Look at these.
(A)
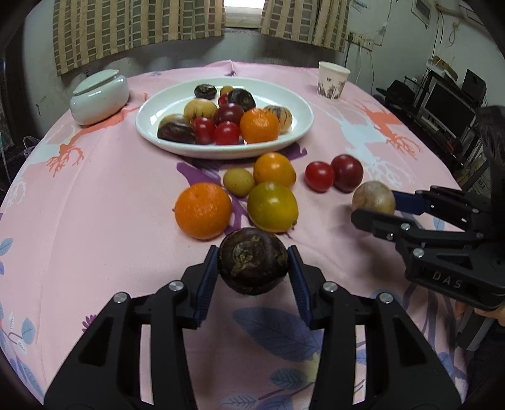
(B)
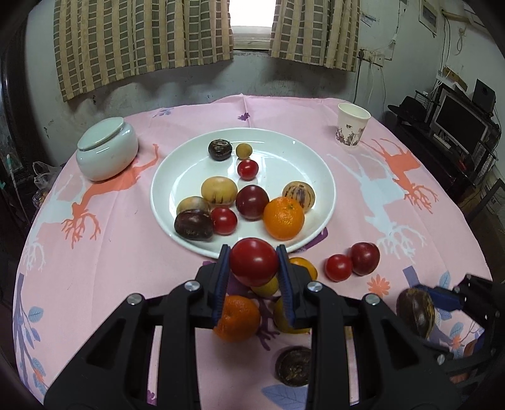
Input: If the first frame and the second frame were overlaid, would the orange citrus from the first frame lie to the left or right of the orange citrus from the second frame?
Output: Left.
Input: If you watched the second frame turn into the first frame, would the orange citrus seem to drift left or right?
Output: Left.
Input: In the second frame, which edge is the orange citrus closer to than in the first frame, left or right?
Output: Right.
